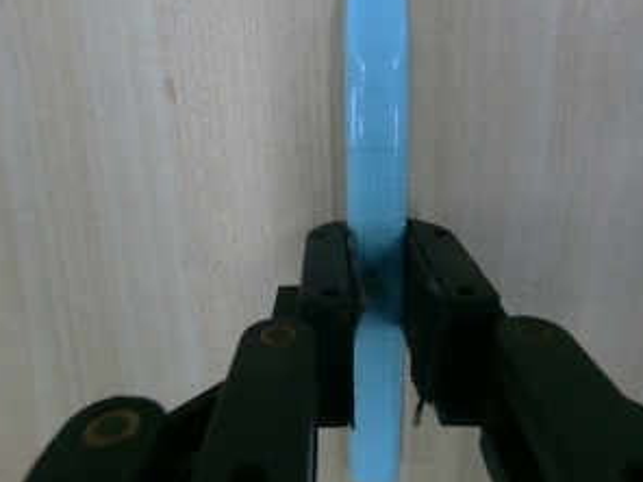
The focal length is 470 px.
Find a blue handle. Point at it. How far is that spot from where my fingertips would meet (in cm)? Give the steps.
Where the fingertips would meet: at (379, 257), depth ≈ 11.4 cm
Blue handle: at (374, 183), depth ≈ 8.4 cm
Ahead = object depth - fingertip depth = 8.4 - 11.4 = -3.0 cm
Right of the fingertips ≈ -0.3 cm
Down from the fingertips ≈ -1.5 cm
Straight-line distance = √(ahead² + right² + down²) = √((-3.0)² + (-0.3)² + (-1.5)²) = 3.4 cm
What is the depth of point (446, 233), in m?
0.091
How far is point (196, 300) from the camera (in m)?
0.114
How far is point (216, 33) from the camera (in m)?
0.097
